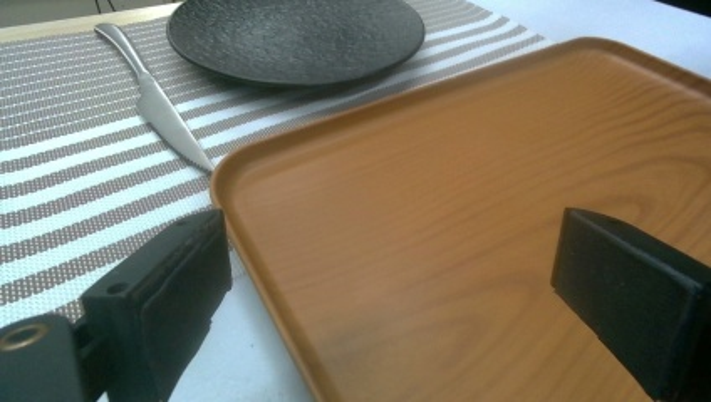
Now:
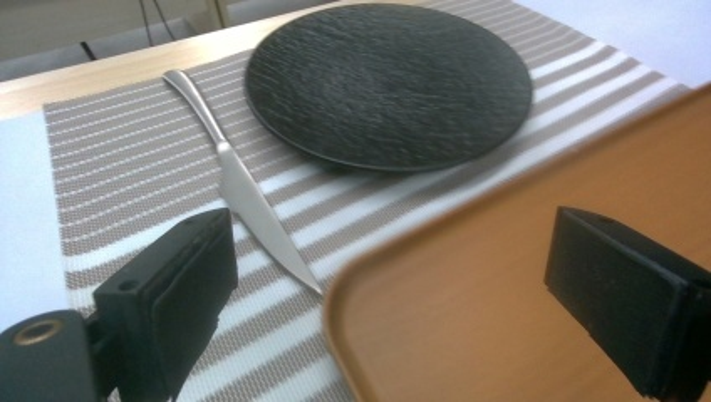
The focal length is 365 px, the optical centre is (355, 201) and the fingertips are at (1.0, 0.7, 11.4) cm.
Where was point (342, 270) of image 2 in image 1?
[232, 154]
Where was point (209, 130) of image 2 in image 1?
[133, 67]
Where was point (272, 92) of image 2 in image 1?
[194, 35]
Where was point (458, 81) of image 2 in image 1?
[362, 19]
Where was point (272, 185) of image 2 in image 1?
[187, 106]
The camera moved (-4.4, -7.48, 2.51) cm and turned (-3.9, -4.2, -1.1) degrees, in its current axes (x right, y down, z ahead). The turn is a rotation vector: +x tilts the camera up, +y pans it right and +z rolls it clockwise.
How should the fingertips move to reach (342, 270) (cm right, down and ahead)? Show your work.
In image 1: (232, 154)
Lens distortion: small
Corrected for the turn = (232, 154) rotated by (3.9, 4.2, 1.1) degrees = (261, 128)
Shift in y = 128 - 270 = -142 px
Pixels from centre = 128 - 201 = -73 px
Depth = (focal length * move down - pixels from centre * move ahead) / shift = (365 * (-7.48) - (-73) * 2.51) / (-142) = (-2730.2 - (-183.23)) / (-142) = -2546.97 / (-142) = 17.9 cm
Right of the camera = (x - centre x) * depth / focal length = (342 - 355) * 17.9 / 365 = -0.6 cm
Down from the camera = (y - centre y) * depth / focal length = (270 - 201) * 17.9 / 365 = 3.4 cm
From the fingertips = (right, down, depth) - fingertips = (-0.6, 3.4, 17.9) - (1.0, 0.7, 11.4) = (-1.6, 2.7, 6.5) cm
Between the fingers? no
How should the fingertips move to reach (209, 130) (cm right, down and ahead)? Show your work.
In image 1: (133, 67)
Lens distortion: small
Corrected for the turn = (133, 67) rotated by (3.9, 4.2, 1.1) degrees = (165, 40)
Shift in y = 40 - 130 = -90 px
Pixels from centre = 40 - 201 = -161 px
Depth = (focal length * move down - pixels from centre * move ahead) / shift = (365 * (-7.48) - (-161) * 2.51) / (-90) = (-2730.2 - (-404.11)) / (-90) = -2326.09 / (-90) = 25.8 cm
Right of the camera = (x - centre x) * depth / focal length = (209 - 355) * 25.8 / 365 = -10.3 cm
Down from the camera = (y - centre y) * depth / focal length = (130 - 201) * 25.8 / 365 = -5.0 cm
From the fingertips = (right, down, depth) - fingertips = (-10.3, -5.0, 25.8) - (1.0, 0.7, 11.4) = (-11.3, -5.7, 14.4) cm
Between the fingers? no
